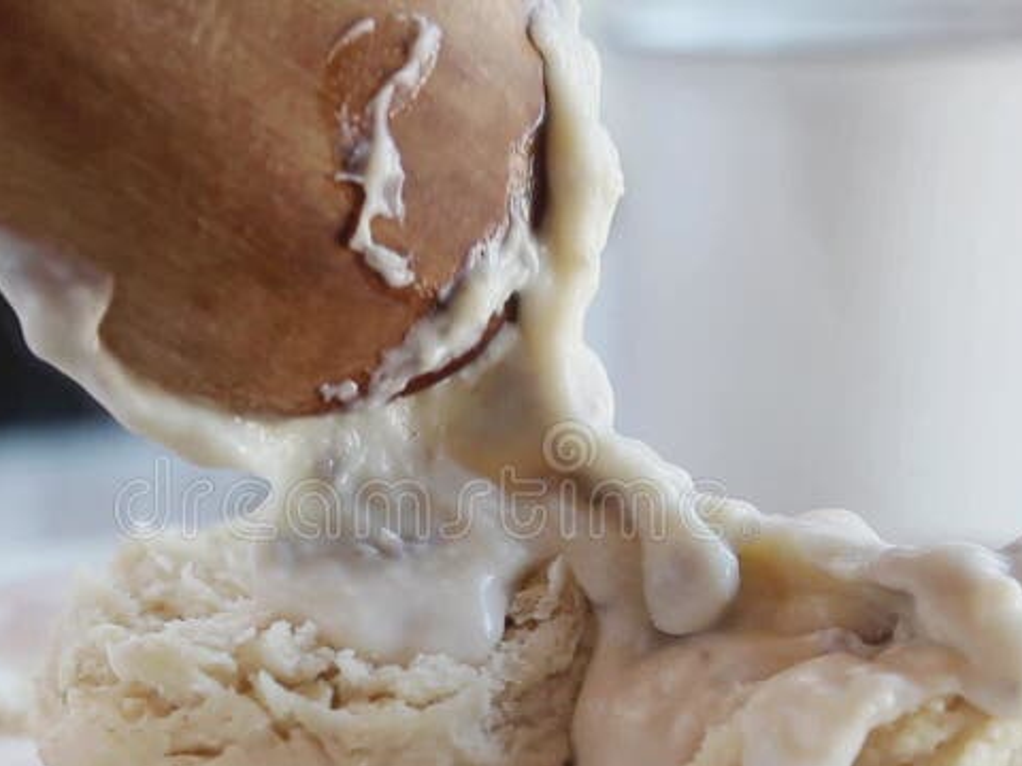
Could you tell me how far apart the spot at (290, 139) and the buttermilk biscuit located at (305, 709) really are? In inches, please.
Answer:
3 in
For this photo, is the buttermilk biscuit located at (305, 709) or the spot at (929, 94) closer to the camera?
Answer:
The buttermilk biscuit located at (305, 709)
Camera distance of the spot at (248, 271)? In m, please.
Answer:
0.44 m
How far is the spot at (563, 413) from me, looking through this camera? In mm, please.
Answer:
466 mm
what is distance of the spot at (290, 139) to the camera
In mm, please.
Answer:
441 mm
